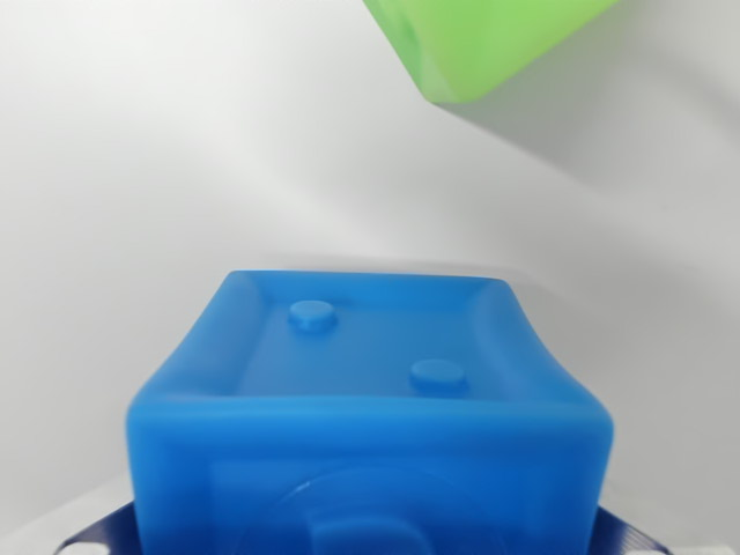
The surface at 283,312 sits 10.1 cm from the camera.
The range from the camera to the surface at 214,207 is 12.5 cm.
The estimated depth of the surface at 272,474 from the camera is 7.1 cm.
The distance from the camera to the surface at 125,87 is 11.8 cm.
